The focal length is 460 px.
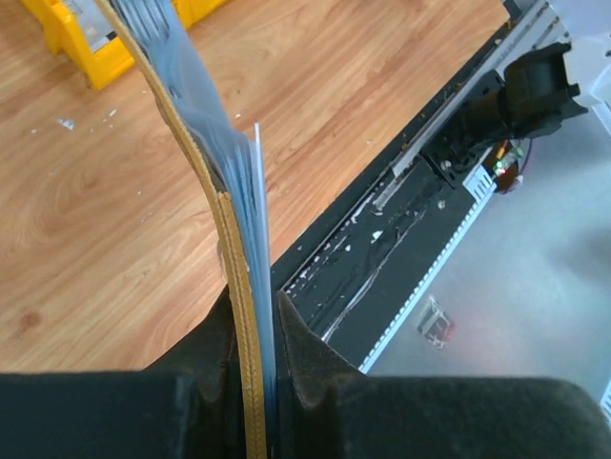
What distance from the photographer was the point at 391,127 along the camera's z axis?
1.878 feet

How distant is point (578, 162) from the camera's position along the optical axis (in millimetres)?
752

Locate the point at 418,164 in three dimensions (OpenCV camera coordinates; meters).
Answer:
(0.138, -0.080, 0.584)

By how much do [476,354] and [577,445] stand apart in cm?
59.4

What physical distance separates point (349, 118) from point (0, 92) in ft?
1.174

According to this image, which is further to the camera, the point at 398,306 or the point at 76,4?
the point at 398,306

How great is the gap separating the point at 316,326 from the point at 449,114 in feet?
1.127

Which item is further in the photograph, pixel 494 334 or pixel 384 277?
pixel 494 334

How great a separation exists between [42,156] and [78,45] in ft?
0.325

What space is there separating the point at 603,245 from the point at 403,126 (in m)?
0.409

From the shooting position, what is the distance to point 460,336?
571 mm

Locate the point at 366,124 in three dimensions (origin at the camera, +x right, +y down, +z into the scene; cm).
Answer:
(7.1, -12.4, 55.3)

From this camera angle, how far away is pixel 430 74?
62.0 cm

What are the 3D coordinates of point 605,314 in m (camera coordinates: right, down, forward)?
(0.450, 0.129, 0.722)

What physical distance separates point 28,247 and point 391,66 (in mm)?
464

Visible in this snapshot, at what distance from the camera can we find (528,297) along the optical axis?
0.643m

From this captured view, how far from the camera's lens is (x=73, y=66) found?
0.396 metres

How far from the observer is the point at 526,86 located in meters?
0.522

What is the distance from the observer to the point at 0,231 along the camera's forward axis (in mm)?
348

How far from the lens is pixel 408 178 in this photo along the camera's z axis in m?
0.573

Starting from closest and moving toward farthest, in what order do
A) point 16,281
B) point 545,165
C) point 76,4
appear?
1. point 16,281
2. point 76,4
3. point 545,165

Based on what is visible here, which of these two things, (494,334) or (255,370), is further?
(494,334)

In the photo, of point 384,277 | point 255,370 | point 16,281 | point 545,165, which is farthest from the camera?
point 545,165
